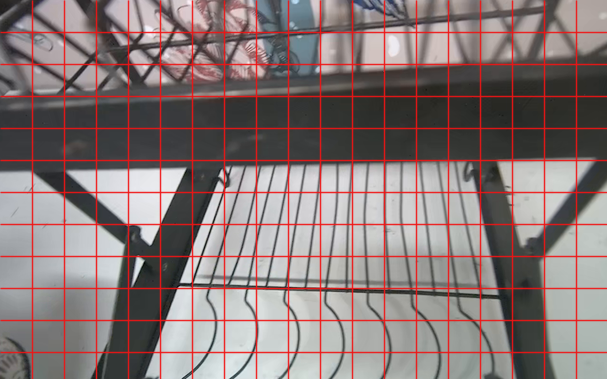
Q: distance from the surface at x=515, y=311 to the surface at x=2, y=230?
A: 22.2 inches
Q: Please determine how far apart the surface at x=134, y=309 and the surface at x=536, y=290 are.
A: 10.7 inches
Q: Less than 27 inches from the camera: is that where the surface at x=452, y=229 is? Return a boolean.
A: true
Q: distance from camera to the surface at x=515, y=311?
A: 8.2 inches
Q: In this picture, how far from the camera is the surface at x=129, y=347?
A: 9.2 inches
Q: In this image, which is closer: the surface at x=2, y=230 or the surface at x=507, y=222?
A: the surface at x=507, y=222
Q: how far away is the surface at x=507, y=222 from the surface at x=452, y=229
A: 2.1 inches
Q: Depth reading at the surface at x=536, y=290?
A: 6.9 inches
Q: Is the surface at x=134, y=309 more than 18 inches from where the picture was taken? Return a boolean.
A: false
